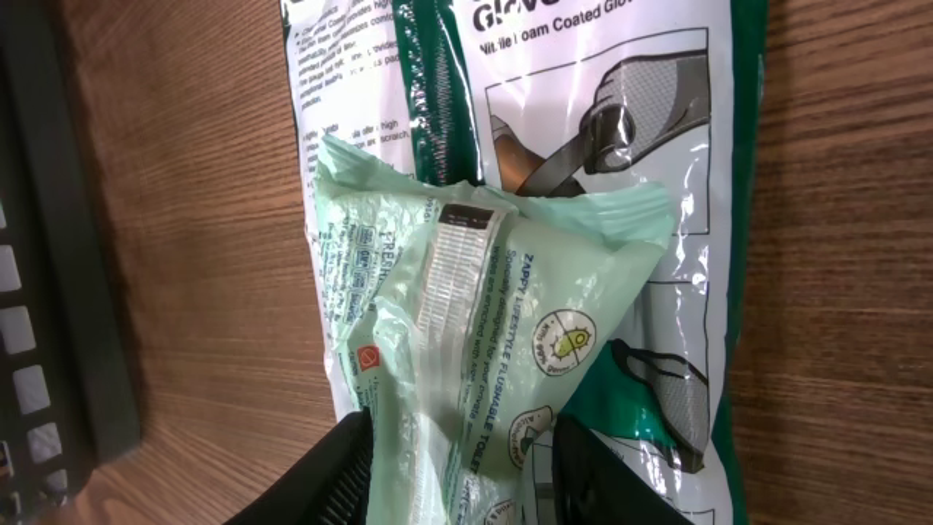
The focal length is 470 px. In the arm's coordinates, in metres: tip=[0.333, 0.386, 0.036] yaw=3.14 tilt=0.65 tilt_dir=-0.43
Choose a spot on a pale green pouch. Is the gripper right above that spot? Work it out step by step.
Pale green pouch: pixel (481, 350)
Spot straight below the gripper: (460, 435)
Error right in the picture ≈ 0.005 m
Error up in the picture ≈ 0.019 m
Picture right, in the arm's axes = (cos(yaw), sin(yaw)) = (cos(3.14), sin(3.14)) = (-1.000, 0.002)
Picture up, in the arm's axes = (-sin(yaw), cos(yaw)) = (-0.002, -1.000)
Move = error right × picture right + error up × picture up = 0.005 × (-1.000, 0.002) + 0.019 × (-0.002, -1.000) = (-0.005, -0.019) m
New position = tip + move = (0.333, 0.386) + (-0.005, -0.019) = (0.328, 0.367) m
Distance to move = √((-0.005)² + (-0.019)²) = 0.01965 m
Lined up (within 0.02 m)? 0.01965 < 0.02, so yes
